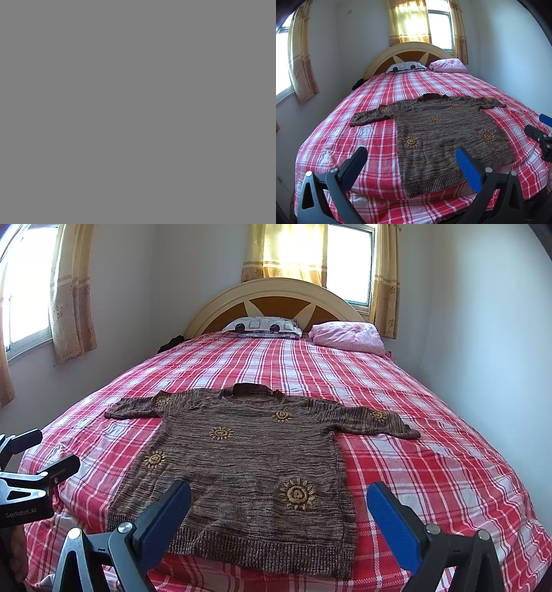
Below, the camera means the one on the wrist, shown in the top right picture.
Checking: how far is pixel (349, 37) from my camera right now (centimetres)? 140.2 cm
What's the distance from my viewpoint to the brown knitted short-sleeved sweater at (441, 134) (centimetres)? 35.5 cm
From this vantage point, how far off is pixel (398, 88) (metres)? 0.886 m
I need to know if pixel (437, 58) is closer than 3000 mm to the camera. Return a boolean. true
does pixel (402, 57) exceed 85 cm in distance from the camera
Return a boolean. true
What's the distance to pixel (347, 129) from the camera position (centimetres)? 43.2 cm
